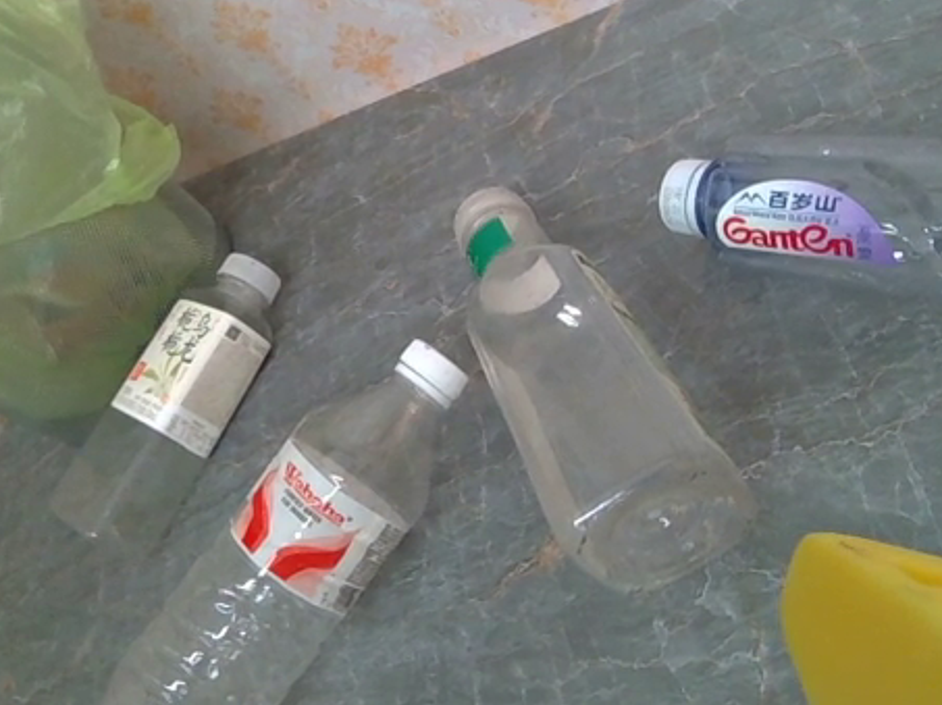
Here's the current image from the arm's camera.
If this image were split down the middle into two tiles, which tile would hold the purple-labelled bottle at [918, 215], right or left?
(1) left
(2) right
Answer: 2
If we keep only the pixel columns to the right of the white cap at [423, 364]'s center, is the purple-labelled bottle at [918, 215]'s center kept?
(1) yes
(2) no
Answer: 1
